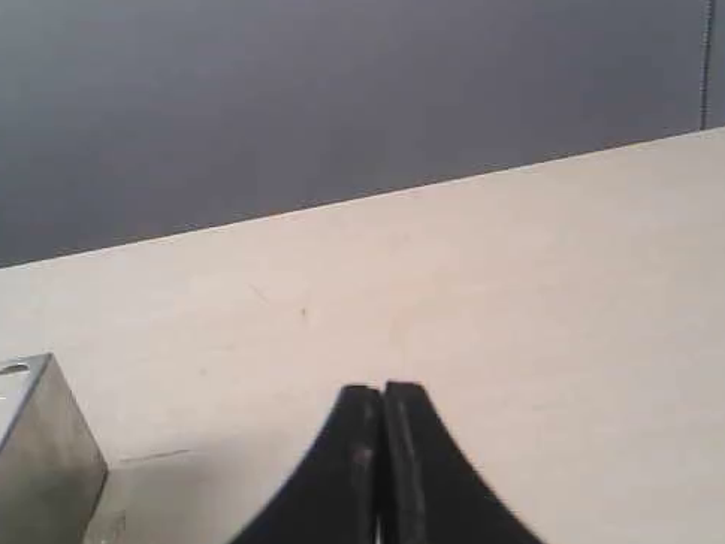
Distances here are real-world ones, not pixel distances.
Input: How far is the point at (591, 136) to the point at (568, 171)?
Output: About 10.9 inches apart.
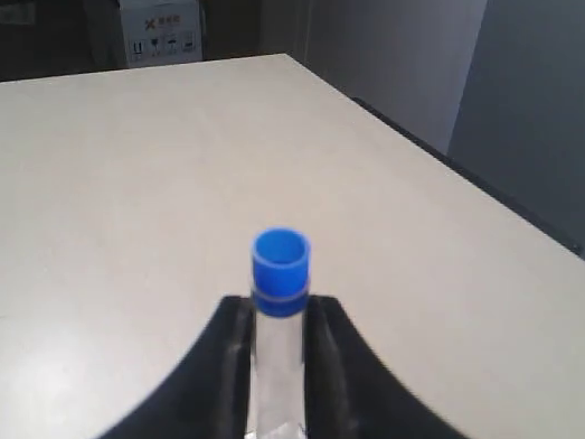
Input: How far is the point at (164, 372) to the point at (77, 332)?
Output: About 2.5 inches apart.
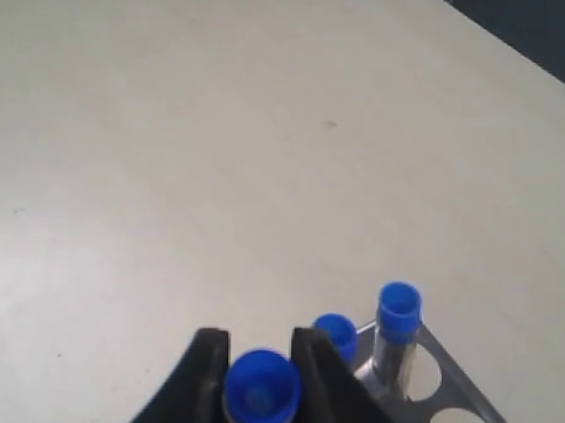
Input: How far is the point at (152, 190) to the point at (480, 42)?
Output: About 12.2 inches apart.
